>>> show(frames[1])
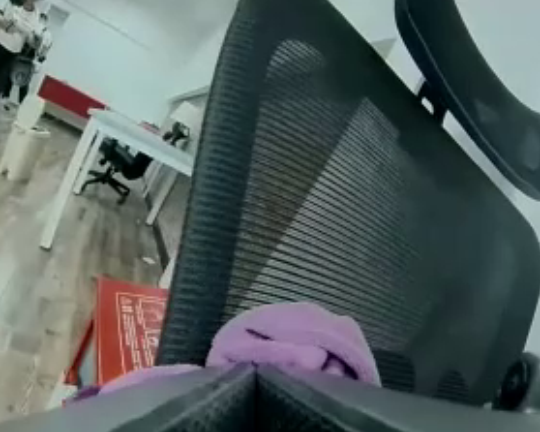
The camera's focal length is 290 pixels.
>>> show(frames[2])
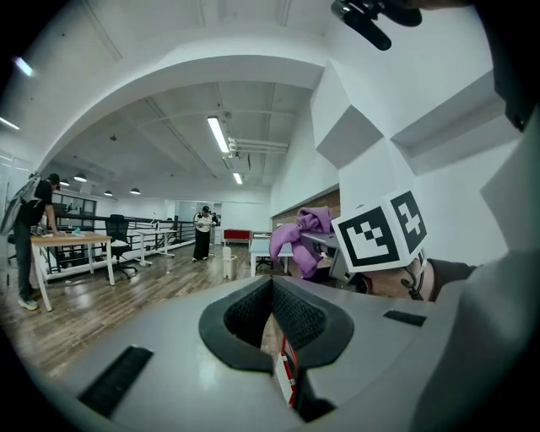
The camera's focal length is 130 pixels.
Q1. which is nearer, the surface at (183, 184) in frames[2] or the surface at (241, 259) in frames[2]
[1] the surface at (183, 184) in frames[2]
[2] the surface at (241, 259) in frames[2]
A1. [2] the surface at (241, 259) in frames[2]

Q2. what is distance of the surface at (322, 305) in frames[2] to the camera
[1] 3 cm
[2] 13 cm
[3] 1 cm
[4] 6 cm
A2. [4] 6 cm

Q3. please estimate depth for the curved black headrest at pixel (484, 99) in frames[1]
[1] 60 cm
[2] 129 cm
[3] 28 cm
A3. [3] 28 cm

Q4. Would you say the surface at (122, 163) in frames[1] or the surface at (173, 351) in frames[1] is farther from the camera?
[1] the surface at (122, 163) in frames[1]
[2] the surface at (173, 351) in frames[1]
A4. [1] the surface at (122, 163) in frames[1]

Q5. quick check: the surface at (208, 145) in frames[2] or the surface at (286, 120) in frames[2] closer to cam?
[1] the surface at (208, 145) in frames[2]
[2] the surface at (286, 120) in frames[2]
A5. [2] the surface at (286, 120) in frames[2]

